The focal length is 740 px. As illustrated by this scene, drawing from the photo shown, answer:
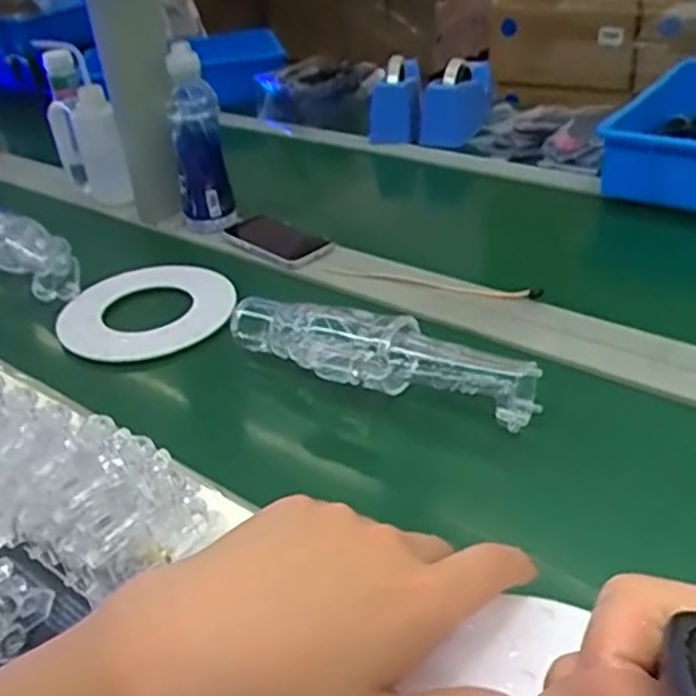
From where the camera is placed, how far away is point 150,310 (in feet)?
2.805

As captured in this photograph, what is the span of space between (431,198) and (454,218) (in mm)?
63

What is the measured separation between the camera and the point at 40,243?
0.917 meters

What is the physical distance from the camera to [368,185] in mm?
1360

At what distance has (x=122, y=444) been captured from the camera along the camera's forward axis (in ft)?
1.685

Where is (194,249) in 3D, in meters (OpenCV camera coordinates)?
(-0.213, -0.137, 1.022)

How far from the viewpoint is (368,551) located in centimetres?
27.0

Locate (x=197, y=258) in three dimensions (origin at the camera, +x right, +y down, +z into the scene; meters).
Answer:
(-0.207, -0.123, 1.008)

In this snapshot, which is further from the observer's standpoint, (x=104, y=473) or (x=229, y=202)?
(x=229, y=202)

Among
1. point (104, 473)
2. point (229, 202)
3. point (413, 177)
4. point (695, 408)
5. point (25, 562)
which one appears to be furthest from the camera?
point (413, 177)

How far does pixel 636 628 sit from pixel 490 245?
1335mm

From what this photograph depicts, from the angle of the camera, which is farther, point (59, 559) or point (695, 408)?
point (695, 408)

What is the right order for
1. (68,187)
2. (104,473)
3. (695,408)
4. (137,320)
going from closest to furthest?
1. (104,473)
2. (695,408)
3. (137,320)
4. (68,187)

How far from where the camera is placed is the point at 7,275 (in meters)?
0.929

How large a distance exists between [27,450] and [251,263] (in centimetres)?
46.1

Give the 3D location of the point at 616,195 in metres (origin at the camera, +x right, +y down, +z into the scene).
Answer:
(0.362, -0.205, 0.990)

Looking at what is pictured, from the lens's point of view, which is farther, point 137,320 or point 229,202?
point 229,202

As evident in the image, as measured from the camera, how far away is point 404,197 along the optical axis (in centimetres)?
138.4

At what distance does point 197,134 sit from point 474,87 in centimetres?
50.7

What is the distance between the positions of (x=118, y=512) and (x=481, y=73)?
1031 mm

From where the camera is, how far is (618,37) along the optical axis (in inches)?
75.08

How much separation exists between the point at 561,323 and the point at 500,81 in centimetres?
164.4

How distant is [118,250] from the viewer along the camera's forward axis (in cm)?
109.3
